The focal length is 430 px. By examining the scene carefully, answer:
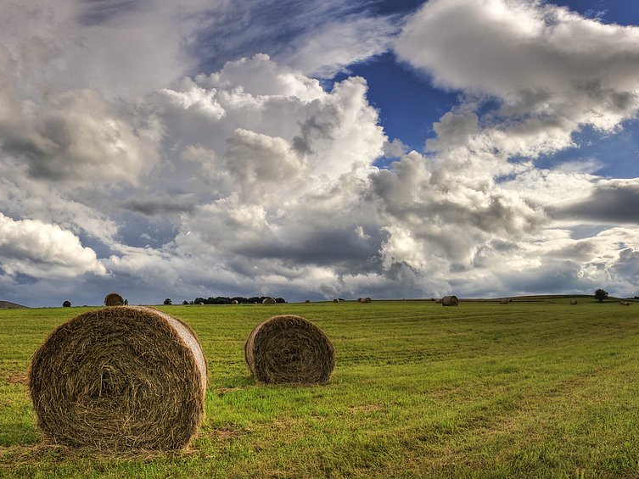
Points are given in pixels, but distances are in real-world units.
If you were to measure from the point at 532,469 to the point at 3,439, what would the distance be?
26.5 ft

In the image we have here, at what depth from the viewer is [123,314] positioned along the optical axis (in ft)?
24.6

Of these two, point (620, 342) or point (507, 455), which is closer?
point (507, 455)

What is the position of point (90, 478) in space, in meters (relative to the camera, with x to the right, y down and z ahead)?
(-3.14, 3.28, 5.71)

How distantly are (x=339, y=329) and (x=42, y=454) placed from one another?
21618mm

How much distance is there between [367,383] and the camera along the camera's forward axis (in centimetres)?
1195

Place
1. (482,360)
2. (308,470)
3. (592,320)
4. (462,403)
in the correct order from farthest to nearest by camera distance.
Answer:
(592,320), (482,360), (462,403), (308,470)

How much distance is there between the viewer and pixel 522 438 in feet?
22.6

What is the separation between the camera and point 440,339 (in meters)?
23.6

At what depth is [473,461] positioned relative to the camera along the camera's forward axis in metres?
5.98

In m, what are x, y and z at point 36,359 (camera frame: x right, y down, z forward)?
(-4.97, 2.13, 7.27)

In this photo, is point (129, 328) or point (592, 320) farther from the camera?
point (592, 320)

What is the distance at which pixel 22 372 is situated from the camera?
13.0m

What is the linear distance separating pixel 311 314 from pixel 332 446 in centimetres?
3136

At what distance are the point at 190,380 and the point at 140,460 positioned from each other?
143 cm

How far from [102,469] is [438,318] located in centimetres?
3120

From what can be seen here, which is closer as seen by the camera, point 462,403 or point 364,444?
point 364,444

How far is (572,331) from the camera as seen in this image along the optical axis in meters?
30.1

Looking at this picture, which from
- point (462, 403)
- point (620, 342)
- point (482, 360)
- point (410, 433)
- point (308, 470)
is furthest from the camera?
point (620, 342)

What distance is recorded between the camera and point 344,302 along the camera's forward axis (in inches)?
2574

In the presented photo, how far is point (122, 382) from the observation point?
24.2 feet

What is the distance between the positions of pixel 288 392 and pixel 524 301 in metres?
74.9

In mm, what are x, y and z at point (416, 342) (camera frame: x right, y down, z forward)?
(4798, 5217, 22012)
